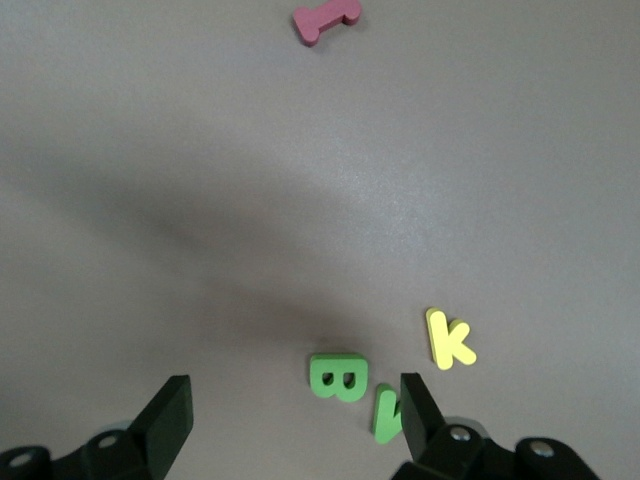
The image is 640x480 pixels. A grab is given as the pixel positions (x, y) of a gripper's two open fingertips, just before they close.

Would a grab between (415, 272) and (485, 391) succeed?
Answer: Yes

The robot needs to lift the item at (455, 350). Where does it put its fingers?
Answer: [[409, 343], [483, 326]]

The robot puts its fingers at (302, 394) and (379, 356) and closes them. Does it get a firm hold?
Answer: Yes

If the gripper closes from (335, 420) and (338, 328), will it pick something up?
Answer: Yes

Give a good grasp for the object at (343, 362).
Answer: [[337, 413], [338, 335]]

